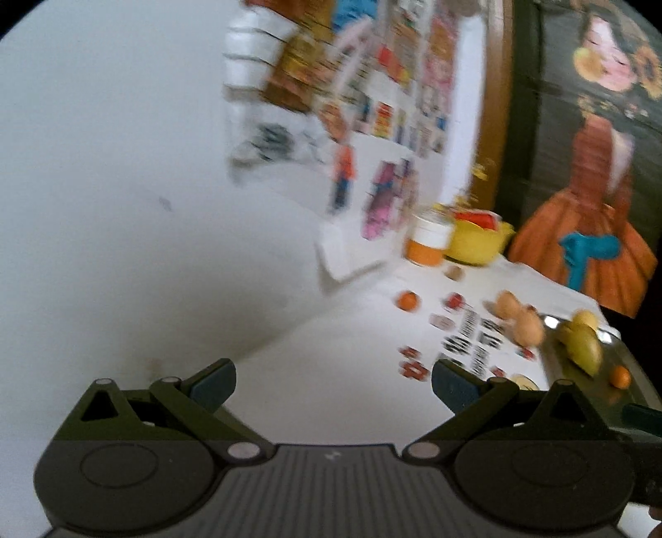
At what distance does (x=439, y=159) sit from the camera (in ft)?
2.137

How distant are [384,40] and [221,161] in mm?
283

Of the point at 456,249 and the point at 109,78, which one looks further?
the point at 456,249

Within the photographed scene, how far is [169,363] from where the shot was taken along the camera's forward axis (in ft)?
0.673

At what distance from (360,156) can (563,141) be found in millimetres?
865

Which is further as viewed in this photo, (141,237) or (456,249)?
(456,249)

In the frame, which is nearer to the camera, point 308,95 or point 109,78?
point 109,78

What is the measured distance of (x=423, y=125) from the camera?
487mm

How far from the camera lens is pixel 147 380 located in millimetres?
190

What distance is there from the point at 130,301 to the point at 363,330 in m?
0.251

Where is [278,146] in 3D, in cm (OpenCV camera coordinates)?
(-4.5, -11.5, 23.0)

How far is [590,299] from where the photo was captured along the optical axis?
579 mm

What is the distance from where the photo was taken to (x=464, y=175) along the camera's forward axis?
2.424 feet

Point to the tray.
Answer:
(637,373)

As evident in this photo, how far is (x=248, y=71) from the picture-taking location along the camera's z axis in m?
0.169

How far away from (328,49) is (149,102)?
18.3cm

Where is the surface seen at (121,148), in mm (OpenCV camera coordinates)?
(-116, -76, 126)

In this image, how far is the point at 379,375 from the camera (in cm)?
28.4
